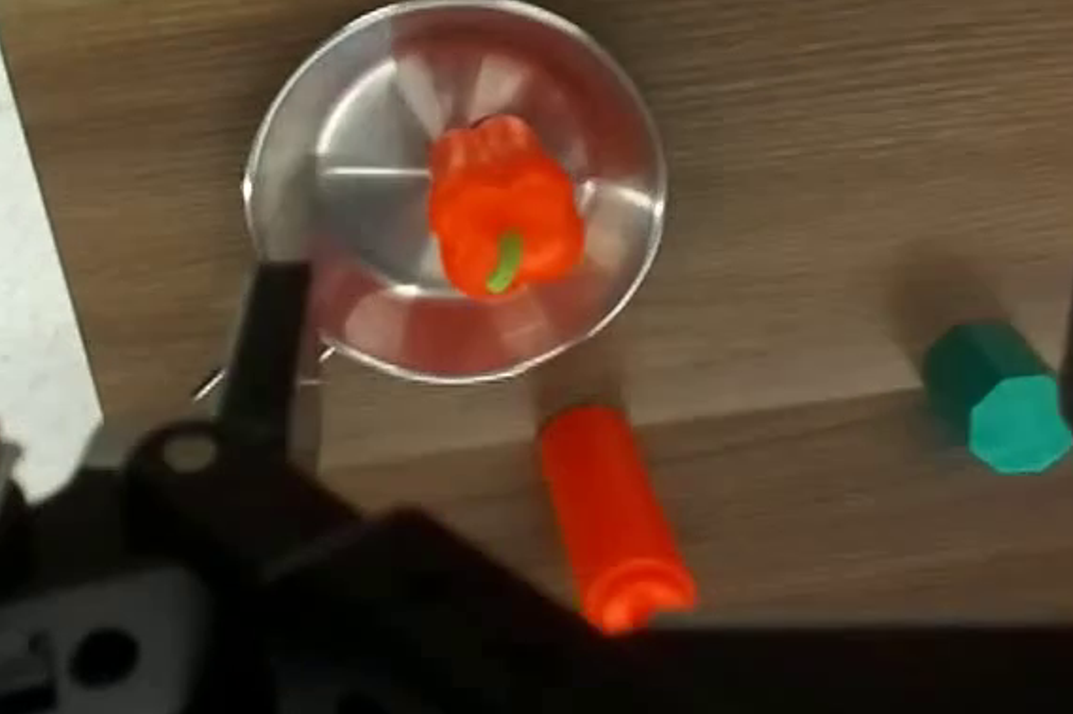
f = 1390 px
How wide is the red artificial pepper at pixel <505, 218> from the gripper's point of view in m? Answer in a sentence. The real-world width of the red artificial pepper at pixel <505, 218> is close to 0.045 m.
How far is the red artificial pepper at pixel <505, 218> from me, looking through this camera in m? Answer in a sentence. In camera coordinates, the red artificial pepper at pixel <505, 218> has a depth of 0.420 m.
